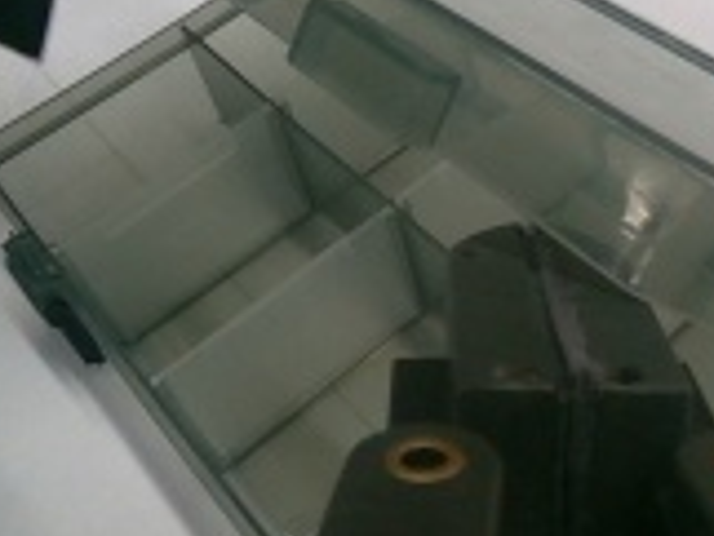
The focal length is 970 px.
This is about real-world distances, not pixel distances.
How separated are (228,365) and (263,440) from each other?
0.033 meters

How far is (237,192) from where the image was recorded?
0.247 m

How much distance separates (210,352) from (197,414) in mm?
17

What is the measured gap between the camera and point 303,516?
217 mm

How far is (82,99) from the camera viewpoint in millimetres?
261

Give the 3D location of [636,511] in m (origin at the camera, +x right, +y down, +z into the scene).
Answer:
(0.023, 0.020, 0.076)

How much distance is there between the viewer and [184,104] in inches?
11.05

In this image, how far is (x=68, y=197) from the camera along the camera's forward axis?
289 mm

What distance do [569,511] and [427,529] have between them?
0.018 m

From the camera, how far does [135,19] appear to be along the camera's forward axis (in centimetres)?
34.5

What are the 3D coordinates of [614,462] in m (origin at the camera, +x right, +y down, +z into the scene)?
(0.020, 0.015, 0.075)

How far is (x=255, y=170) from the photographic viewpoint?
0.246 meters

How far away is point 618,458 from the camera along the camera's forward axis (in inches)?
2.94

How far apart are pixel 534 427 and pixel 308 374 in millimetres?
151

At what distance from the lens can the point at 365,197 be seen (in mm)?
225

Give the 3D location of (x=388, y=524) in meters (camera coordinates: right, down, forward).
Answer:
(0.002, 0.017, 0.064)
